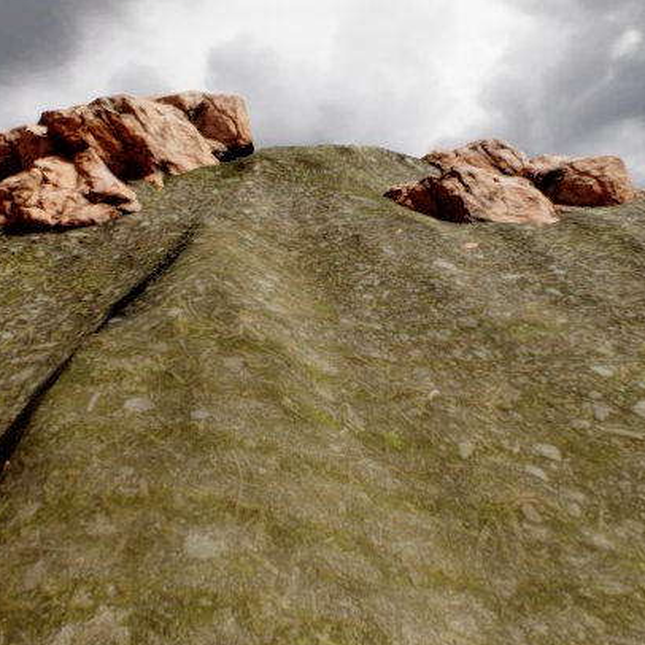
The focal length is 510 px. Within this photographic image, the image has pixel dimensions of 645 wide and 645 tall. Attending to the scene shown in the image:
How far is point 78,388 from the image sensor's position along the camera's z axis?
22.3 meters

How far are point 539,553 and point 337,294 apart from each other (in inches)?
821

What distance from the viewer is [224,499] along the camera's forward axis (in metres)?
17.3

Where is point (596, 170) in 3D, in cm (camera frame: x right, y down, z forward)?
(2866, -1594, 5050)

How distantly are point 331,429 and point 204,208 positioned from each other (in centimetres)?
3578

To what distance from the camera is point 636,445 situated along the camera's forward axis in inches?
862

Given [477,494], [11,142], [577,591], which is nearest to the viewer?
[577,591]

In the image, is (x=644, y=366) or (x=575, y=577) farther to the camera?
(x=644, y=366)

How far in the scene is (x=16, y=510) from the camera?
17.6 meters

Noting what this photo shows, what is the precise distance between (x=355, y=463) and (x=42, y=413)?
1244 centimetres

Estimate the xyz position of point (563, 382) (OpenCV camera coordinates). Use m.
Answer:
(12.17, 2.87, 25.91)

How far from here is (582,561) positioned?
17587 millimetres

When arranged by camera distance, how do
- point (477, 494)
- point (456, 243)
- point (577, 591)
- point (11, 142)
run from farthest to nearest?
point (11, 142)
point (456, 243)
point (477, 494)
point (577, 591)

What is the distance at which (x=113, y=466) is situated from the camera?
18486mm

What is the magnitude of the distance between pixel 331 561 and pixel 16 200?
51.9m

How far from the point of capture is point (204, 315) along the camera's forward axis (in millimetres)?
26948

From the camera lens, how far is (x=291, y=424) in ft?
70.5

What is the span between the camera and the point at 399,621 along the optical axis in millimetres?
14607

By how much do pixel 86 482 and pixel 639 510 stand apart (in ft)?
63.7

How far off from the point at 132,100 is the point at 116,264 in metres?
27.8

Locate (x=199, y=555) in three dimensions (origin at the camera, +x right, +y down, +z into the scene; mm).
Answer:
(-3387, 6310, 15248)

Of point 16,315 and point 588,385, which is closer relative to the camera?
point 588,385

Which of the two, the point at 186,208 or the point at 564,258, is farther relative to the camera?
the point at 186,208
